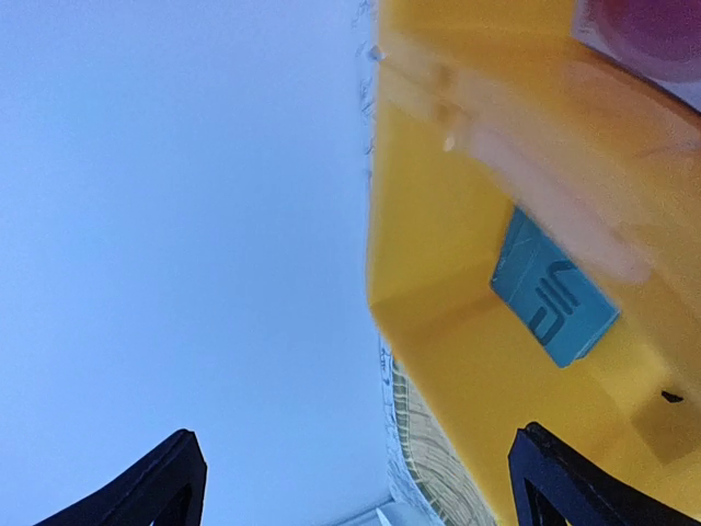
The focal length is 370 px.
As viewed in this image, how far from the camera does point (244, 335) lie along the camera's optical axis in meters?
0.368

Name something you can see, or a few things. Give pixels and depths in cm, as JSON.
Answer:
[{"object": "teal-blue credit card", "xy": [554, 292], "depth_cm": 13.8}]

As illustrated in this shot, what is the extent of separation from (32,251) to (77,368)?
0.138 m

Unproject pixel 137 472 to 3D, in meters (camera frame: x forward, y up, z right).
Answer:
(0.066, -0.048, -0.049)

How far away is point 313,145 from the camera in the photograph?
29.7 cm

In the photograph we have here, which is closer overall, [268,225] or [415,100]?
[415,100]

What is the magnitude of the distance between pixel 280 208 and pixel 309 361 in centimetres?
19.7

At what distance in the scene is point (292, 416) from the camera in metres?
0.470

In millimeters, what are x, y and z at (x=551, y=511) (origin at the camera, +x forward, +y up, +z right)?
(73, -66, 52)

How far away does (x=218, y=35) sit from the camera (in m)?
0.220

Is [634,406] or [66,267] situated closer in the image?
[634,406]

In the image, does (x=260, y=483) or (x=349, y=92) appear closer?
(x=349, y=92)

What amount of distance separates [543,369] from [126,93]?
301 mm

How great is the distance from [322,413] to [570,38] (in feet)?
1.650

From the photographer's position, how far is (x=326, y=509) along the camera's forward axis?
2.307ft

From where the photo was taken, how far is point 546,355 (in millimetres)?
144

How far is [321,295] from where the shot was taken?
38.2 cm

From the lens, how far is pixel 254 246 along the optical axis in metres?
0.322
